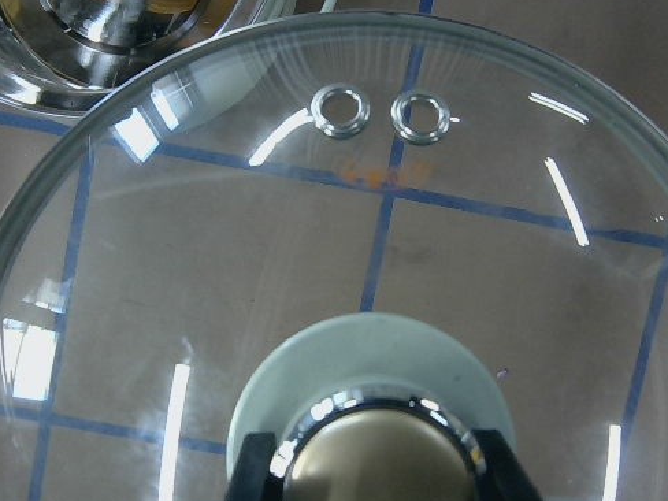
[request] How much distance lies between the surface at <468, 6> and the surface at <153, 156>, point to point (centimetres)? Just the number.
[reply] 35.5
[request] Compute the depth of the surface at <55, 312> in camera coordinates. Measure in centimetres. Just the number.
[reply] 21.5
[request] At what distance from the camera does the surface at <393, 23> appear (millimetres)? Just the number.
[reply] 204
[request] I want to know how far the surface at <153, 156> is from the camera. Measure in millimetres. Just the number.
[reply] 218
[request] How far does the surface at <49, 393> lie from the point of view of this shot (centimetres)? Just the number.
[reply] 21.4
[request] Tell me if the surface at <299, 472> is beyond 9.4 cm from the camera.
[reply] yes
